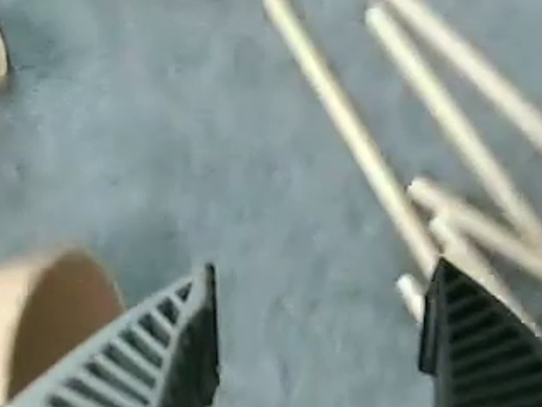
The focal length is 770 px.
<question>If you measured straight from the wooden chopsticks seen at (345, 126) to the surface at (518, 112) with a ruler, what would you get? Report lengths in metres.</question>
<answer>about 0.059 m</answer>
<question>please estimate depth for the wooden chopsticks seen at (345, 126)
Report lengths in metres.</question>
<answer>about 0.263 m</answer>
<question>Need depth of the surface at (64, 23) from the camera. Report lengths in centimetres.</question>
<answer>about 28.9 cm</answer>
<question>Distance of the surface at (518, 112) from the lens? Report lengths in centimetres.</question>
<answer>about 25.9 cm</answer>
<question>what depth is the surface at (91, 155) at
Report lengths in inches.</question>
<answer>about 10.9 in</answer>
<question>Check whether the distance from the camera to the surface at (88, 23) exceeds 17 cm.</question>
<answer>yep</answer>
